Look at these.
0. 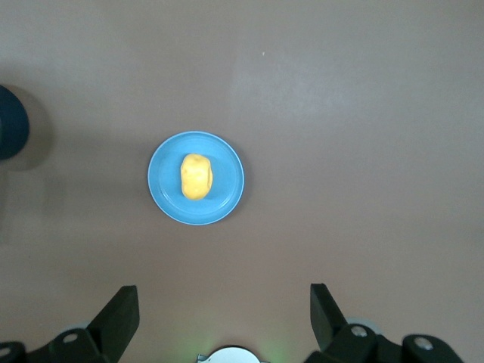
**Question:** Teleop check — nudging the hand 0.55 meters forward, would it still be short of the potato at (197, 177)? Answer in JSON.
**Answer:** {"value": false}

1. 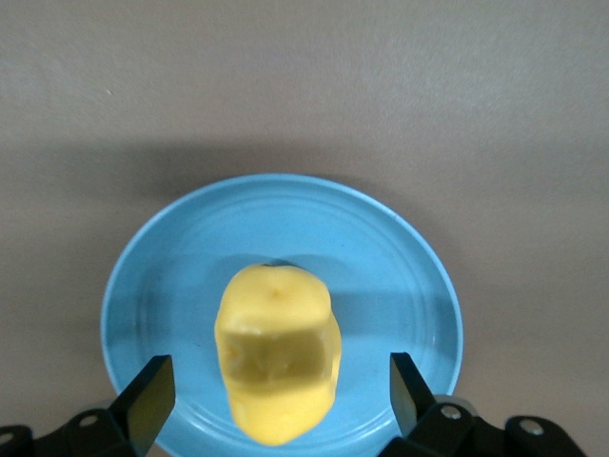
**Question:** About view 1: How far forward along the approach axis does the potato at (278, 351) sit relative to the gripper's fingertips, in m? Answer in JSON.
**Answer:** {"value_m": 0.016}

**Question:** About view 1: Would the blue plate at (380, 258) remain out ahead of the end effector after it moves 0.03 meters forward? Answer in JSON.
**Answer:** {"value": true}

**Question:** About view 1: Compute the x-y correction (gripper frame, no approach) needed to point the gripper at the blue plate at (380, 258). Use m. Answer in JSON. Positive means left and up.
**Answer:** {"left_m": -0.053, "up_m": 0.038}

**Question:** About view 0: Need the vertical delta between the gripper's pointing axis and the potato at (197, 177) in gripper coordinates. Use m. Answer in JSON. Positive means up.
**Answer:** {"up_m": 0.023}

